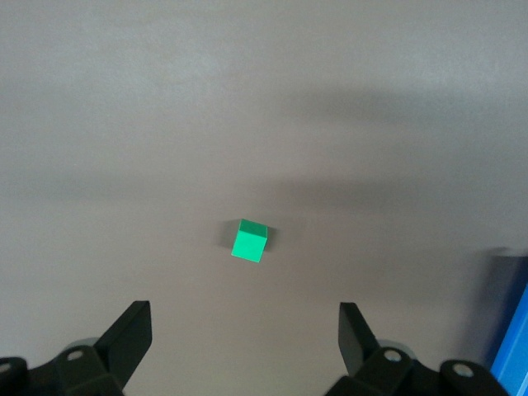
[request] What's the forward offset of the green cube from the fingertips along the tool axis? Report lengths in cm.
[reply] 21.4 cm.
